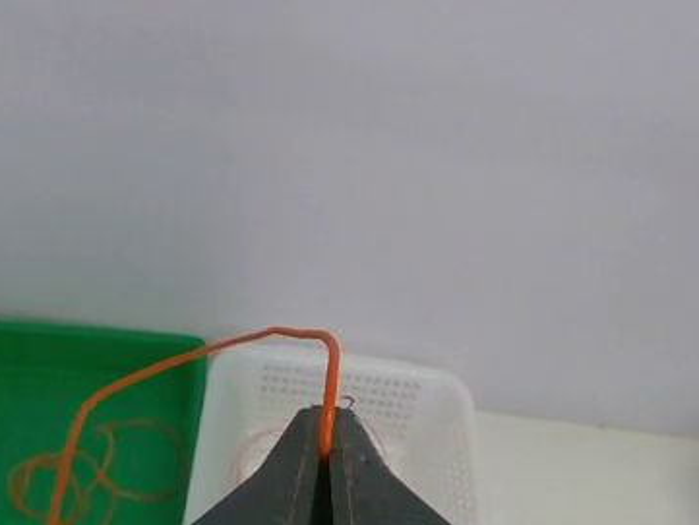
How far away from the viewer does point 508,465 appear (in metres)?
0.845

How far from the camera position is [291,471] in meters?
0.103

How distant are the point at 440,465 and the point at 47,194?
0.461m

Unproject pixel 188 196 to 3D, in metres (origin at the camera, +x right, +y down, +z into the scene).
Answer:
(-0.145, -0.058, 0.692)

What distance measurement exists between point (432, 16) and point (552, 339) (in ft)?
1.255

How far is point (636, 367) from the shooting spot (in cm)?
83.7

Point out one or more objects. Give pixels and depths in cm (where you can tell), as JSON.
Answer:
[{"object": "green tray", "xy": [2, 382], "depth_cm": 79.3}, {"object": "orange wire", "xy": [332, 382]}]

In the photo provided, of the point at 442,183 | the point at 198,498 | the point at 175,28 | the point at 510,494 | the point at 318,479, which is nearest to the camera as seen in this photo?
the point at 318,479

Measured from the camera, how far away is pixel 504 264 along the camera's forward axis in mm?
741

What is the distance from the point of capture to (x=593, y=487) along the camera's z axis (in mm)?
844

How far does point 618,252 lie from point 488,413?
0.874 feet

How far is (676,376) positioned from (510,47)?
18.01 inches

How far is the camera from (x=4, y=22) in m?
0.585

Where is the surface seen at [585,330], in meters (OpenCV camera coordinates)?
(0.248, 0.072, 0.800)

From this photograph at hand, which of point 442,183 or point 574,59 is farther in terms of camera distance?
point 442,183

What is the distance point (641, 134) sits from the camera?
64.4 centimetres

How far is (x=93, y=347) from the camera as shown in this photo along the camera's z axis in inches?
31.51

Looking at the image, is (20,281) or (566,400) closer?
(20,281)
